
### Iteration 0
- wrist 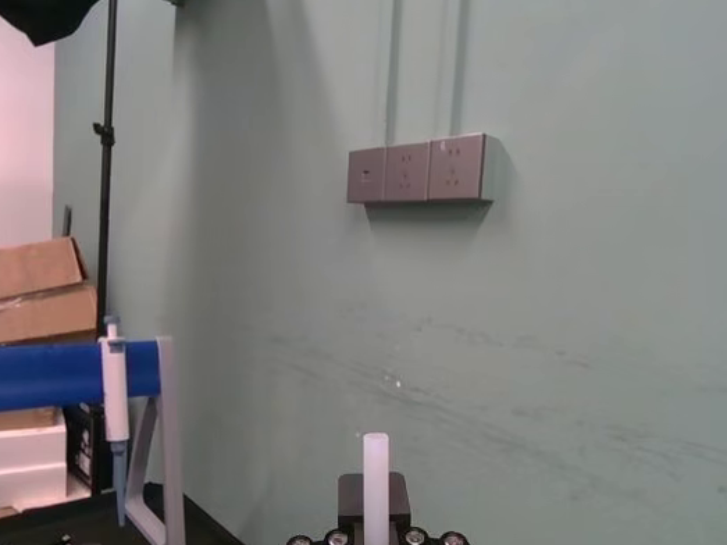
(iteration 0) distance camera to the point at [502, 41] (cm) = 75
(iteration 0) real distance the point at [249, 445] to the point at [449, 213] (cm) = 72

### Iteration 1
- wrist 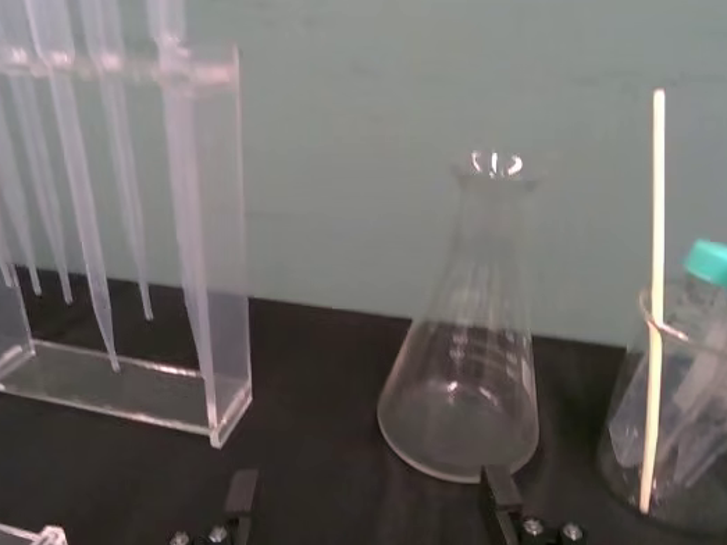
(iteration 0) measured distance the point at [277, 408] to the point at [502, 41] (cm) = 79
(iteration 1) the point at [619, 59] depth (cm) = 55
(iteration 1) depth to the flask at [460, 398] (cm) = 27
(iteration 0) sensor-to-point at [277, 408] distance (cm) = 113
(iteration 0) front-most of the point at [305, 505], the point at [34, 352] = point at [34, 352]
